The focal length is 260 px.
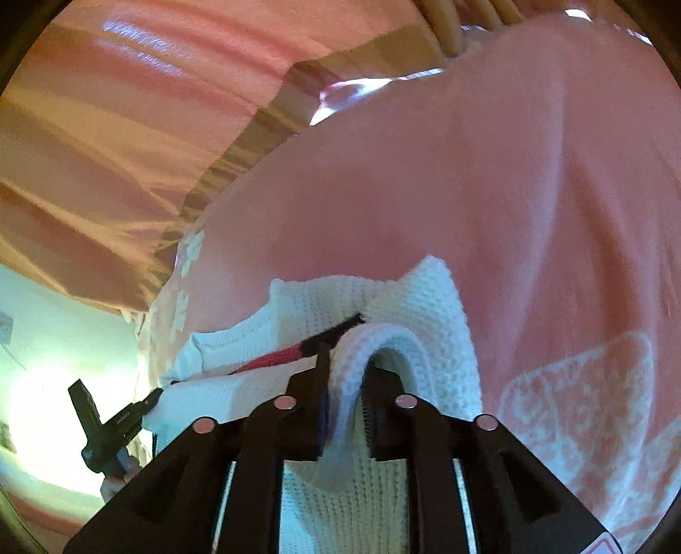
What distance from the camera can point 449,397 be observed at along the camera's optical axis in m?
0.099

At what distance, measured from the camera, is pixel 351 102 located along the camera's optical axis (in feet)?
1.000

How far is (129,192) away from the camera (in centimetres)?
37.1

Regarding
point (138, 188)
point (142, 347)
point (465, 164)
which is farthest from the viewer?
point (142, 347)

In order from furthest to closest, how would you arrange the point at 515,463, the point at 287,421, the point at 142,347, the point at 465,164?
1. the point at 142,347
2. the point at 465,164
3. the point at 287,421
4. the point at 515,463

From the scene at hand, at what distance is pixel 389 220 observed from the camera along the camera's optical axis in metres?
0.203

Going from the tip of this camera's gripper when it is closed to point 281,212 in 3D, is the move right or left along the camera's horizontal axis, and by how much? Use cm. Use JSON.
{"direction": "left", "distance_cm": 7.7}

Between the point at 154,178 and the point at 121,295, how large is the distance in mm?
380

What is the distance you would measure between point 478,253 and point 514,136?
0.105 m

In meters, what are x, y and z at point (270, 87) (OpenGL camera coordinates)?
(-0.100, 0.272, -0.281)

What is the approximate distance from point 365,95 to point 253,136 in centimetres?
18.6

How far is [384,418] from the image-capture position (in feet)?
0.245

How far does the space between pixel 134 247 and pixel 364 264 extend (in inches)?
22.82

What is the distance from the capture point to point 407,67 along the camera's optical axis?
0.801 ft

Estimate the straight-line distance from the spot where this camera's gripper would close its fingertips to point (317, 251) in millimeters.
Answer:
136

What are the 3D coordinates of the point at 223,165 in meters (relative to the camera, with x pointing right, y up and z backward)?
(-0.208, 0.207, -0.391)

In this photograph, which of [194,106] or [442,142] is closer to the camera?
[442,142]

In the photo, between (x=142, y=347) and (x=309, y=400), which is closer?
(x=309, y=400)

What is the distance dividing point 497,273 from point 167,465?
0.571 ft

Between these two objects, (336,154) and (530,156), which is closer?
(530,156)

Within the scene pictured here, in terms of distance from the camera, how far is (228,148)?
36.5 cm

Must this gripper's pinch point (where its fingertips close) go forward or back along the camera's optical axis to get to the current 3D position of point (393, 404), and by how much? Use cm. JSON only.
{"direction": "back", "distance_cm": 5.1}

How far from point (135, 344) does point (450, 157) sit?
1.039 m

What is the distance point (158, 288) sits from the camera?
1.900 feet

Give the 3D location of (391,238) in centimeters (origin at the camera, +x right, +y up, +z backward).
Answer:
(3.7, 3.6, -19.7)

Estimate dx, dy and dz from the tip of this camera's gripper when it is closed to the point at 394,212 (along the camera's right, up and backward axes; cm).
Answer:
(4.0, 9.4, -7.4)

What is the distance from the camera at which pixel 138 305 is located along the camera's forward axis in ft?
1.901
